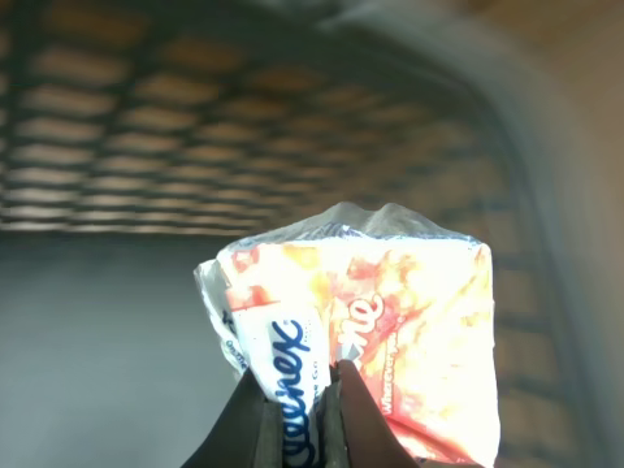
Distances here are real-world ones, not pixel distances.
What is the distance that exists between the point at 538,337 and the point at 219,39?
0.22 metres

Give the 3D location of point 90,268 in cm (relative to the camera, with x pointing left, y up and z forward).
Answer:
(16.0, -2.5, 30.0)

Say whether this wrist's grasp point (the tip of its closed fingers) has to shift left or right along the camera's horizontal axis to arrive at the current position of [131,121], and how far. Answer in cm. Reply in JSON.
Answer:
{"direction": "left", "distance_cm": 7.8}

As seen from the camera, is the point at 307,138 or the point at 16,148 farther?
the point at 307,138

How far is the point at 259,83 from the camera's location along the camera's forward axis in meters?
0.18

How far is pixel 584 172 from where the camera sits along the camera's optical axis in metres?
0.45

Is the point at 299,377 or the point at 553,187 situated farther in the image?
the point at 553,187

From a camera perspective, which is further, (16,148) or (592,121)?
(592,121)

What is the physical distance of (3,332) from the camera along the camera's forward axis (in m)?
0.26

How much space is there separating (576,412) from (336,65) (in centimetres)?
21.1

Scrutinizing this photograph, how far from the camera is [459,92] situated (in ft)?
0.73

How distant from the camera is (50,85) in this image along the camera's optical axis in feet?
0.51

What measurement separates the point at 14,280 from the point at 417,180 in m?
0.27

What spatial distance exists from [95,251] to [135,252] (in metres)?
0.03

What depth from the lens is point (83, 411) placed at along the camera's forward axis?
0.27 metres

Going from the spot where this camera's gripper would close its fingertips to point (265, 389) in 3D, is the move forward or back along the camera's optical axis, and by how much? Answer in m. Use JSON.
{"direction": "back", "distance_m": 0.020}

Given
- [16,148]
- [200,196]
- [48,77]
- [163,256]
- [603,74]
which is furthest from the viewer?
[603,74]

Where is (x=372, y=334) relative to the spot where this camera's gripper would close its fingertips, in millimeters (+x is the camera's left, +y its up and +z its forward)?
(-18, 9, 12)

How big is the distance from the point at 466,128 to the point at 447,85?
36 mm

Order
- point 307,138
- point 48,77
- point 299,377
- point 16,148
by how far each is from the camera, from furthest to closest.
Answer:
point 307,138 > point 16,148 > point 48,77 > point 299,377

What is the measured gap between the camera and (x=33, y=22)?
0.426 ft

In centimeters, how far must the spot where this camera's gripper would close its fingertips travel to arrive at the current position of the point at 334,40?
13.1

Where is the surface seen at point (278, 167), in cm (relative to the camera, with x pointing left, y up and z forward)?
(2.0, 4.1, 25.6)

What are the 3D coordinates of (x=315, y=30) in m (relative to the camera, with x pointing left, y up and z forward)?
(-0.001, 0.077, 0.159)

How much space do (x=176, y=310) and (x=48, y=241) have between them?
103 mm

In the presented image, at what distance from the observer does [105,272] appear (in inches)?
12.02

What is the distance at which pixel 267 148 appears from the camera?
234 millimetres
